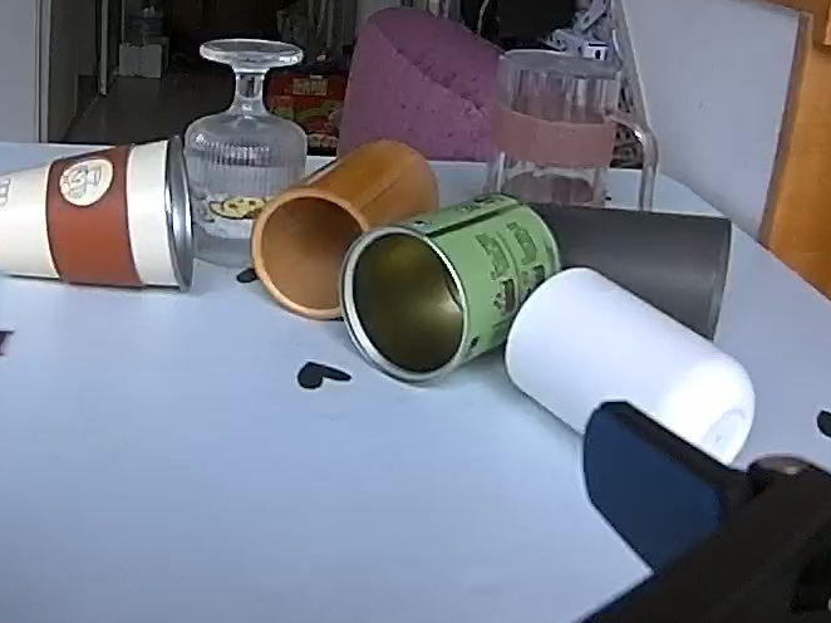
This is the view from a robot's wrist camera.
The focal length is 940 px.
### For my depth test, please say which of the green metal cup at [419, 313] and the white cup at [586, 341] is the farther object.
The green metal cup

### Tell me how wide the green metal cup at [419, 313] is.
Approximately 64 millimetres

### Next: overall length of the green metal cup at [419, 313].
Approximately 104 millimetres

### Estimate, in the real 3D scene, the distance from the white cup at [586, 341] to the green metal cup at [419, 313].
Approximately 98 millimetres

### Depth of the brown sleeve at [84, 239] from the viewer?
Approximately 456 millimetres

